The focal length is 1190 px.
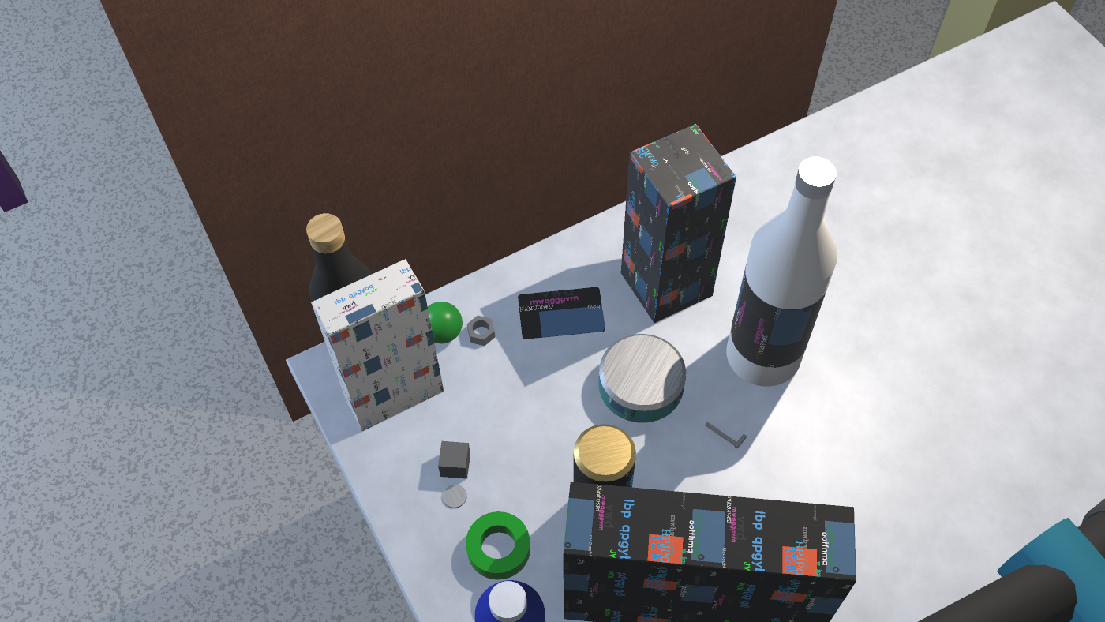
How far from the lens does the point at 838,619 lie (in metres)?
1.07

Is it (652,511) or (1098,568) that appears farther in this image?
(652,511)

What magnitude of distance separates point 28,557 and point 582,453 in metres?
1.30

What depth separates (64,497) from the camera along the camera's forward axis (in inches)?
78.13

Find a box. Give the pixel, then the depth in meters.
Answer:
[703, 557], 0.918 meters

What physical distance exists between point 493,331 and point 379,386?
14.8 centimetres

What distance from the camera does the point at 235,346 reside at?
83.84 inches

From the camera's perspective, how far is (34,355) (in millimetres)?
2124

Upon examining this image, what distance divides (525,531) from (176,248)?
4.500 ft

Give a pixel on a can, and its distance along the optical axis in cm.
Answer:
(642, 378), 115.5 cm

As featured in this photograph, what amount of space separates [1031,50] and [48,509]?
5.389 ft

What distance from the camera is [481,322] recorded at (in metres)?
1.22

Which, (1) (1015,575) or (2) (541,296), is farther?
(2) (541,296)

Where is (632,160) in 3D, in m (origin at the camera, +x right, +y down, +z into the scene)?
(0.073, -0.137, 1.085)

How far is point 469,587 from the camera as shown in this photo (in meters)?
1.09

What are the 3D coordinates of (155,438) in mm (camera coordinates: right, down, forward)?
(-679, 218, 2038)

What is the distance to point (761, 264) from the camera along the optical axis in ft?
3.40

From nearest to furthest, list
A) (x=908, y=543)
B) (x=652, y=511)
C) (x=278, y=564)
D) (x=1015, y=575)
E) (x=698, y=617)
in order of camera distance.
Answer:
(x=1015, y=575)
(x=652, y=511)
(x=698, y=617)
(x=908, y=543)
(x=278, y=564)

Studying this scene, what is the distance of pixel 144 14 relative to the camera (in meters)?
1.24
